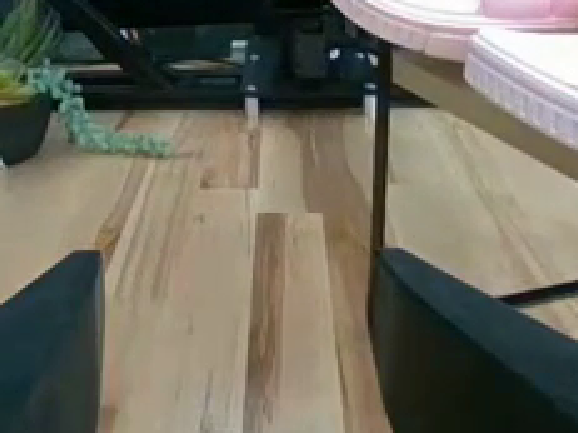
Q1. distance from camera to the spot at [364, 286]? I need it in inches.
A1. 18.8

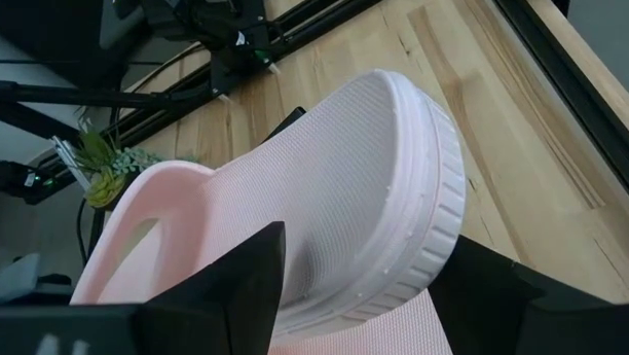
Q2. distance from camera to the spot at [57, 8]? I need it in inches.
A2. 95.6

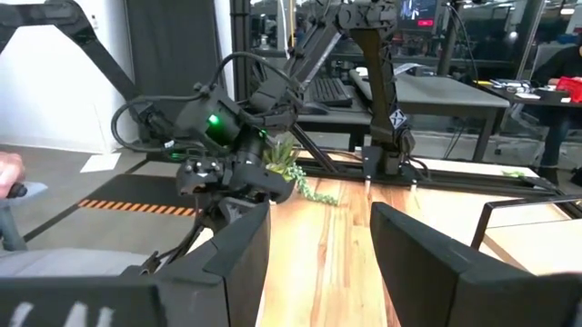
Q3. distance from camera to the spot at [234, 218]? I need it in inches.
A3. 14.8

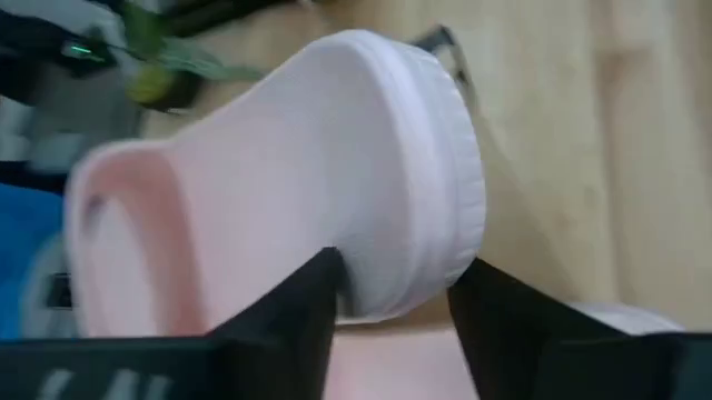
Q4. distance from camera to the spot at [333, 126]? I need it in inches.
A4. 4.2

